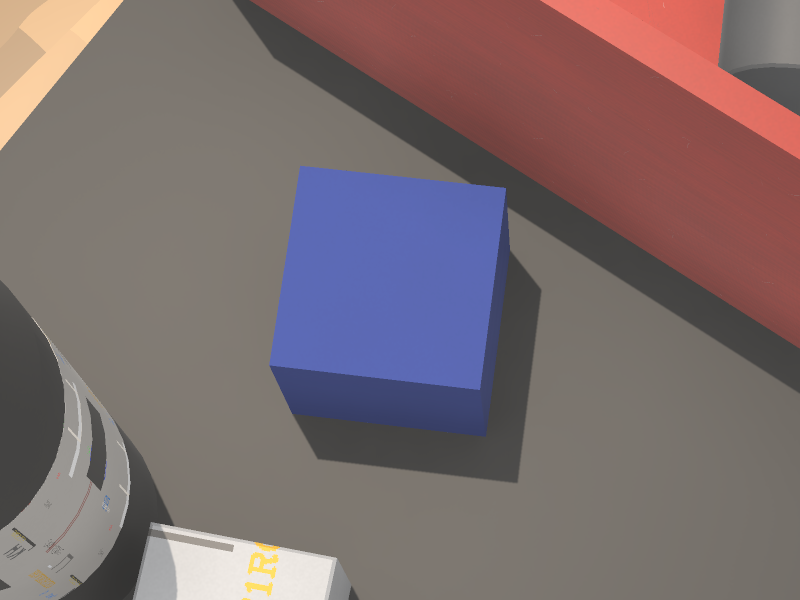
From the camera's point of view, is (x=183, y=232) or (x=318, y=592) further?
(x=183, y=232)

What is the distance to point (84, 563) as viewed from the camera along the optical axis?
1.731ft

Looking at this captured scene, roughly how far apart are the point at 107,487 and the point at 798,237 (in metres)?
0.162

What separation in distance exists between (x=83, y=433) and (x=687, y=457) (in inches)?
6.45

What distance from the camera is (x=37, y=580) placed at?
0.513 meters

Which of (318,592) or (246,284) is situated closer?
(318,592)

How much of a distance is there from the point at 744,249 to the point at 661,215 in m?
0.026

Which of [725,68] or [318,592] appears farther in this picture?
[725,68]

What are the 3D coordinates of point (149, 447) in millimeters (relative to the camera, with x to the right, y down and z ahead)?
(-63, 37, 587)

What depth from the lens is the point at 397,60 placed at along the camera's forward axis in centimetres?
58.3

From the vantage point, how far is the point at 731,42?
0.568 metres

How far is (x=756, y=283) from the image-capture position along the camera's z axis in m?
0.559

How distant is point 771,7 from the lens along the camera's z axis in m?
0.562

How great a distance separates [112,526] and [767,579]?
6.30 inches

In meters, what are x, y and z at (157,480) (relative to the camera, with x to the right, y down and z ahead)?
(-0.061, 0.045, 0.585)

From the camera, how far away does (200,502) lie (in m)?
0.582

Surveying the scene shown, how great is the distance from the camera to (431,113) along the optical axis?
605 mm
